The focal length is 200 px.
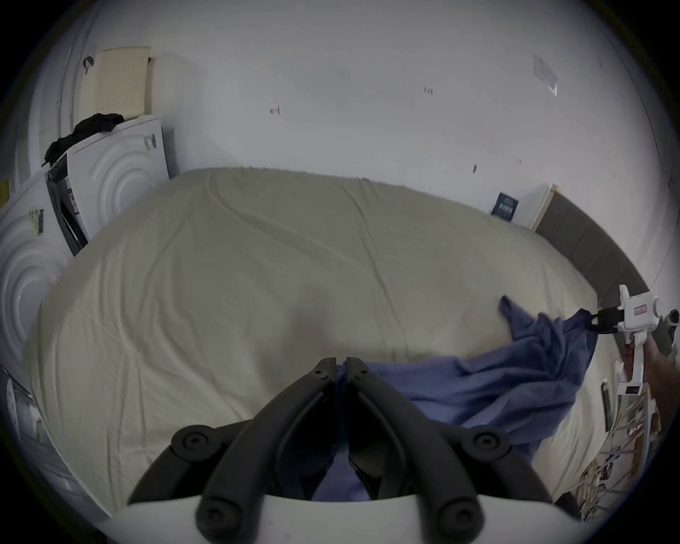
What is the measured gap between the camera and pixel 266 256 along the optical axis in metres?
0.35

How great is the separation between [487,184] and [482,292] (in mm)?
825

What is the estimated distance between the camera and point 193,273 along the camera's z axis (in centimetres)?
30.2

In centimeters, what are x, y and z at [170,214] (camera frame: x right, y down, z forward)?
(-50.3, -17.2, 44.0)

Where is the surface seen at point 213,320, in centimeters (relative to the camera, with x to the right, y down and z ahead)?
(-18.3, 6.9, 24.9)

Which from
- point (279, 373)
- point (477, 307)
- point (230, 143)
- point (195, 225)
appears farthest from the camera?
point (230, 143)

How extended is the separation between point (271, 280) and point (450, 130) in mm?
972

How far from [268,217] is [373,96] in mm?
699

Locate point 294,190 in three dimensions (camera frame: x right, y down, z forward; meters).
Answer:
(-0.153, -0.277, 0.626)

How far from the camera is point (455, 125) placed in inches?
25.67

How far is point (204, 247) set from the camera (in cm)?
35.4

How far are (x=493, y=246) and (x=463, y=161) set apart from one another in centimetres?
50.6

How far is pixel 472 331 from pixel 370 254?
0.806 feet

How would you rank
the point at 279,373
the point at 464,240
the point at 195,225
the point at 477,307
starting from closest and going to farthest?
the point at 279,373
the point at 477,307
the point at 195,225
the point at 464,240

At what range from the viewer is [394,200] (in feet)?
2.22

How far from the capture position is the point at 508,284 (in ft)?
1.32

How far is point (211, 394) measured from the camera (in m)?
0.18

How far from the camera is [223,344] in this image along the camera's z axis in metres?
0.23

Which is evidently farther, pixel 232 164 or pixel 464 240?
pixel 232 164

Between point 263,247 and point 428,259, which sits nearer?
point 263,247

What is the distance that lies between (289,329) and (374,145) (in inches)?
33.67

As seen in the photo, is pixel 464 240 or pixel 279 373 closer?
pixel 279 373

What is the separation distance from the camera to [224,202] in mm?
507
